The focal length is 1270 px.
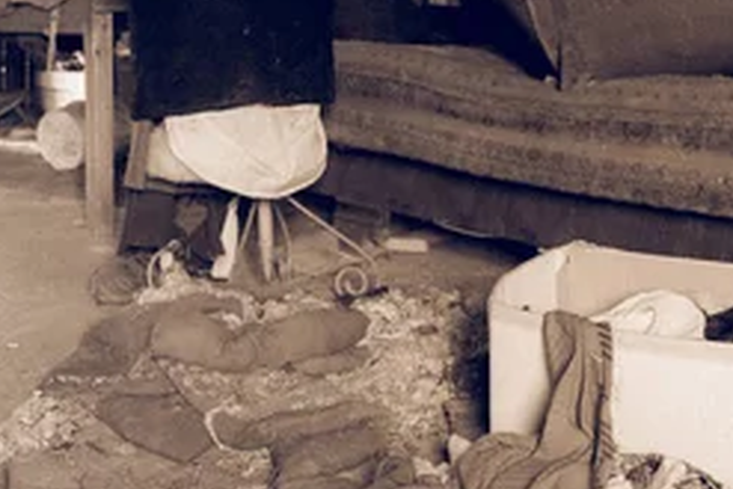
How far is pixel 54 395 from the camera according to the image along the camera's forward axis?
3635 millimetres

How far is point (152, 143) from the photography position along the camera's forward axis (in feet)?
15.8

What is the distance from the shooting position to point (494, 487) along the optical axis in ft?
8.79

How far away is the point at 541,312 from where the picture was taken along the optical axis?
2938mm

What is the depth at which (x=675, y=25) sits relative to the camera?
3.88 metres

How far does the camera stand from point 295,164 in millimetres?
4697

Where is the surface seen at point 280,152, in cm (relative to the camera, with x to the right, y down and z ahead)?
(-32, -34, 468)

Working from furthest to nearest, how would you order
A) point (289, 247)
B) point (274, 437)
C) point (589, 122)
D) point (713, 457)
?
point (289, 247) → point (589, 122) → point (274, 437) → point (713, 457)

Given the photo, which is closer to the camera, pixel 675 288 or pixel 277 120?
pixel 675 288

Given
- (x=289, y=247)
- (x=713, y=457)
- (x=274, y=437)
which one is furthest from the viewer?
(x=289, y=247)

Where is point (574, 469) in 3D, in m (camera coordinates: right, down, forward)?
(0.41, 0.44, 2.63)

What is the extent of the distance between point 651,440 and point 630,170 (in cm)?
129

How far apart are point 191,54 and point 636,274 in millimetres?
1806

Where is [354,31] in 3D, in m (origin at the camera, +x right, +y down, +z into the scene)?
(-0.05, -0.94, 5.53)

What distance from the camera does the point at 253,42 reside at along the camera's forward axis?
4477mm

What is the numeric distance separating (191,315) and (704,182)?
1.59 meters

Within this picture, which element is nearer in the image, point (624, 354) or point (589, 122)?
point (624, 354)

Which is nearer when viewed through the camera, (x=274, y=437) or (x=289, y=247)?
(x=274, y=437)

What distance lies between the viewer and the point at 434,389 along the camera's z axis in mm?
3679

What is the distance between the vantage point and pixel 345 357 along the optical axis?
3.97m

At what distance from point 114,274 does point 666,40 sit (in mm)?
2085

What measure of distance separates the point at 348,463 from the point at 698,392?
0.87m

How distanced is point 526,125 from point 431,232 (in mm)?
1334
